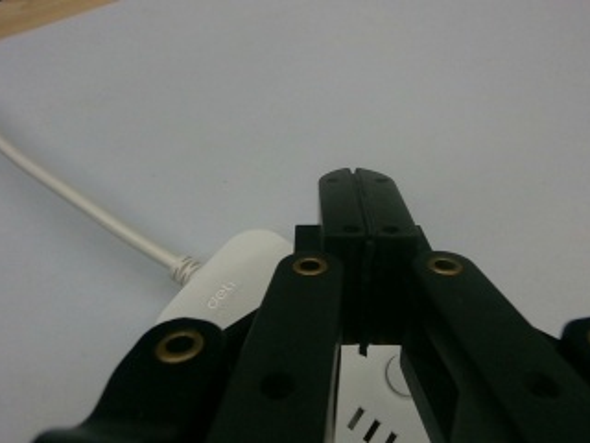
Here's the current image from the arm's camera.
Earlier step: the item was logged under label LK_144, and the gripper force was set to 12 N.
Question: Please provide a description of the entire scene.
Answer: A black robotic gripper with brass-coloured rings at its joints extends over a white power strip that has a cord attached to one end. The power strip rests on a plain, pale surface. A small area of light brown is visible in the upper left corner.

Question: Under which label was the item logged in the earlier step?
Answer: LK_144

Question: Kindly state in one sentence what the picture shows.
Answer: The picture shows a black gripper positioned above a white power strip with an attached cord on a pale surface.

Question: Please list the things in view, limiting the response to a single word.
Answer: Gripper, cord, power strip, surface

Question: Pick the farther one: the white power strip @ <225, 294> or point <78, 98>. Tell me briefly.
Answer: Farther: point <78, 98>

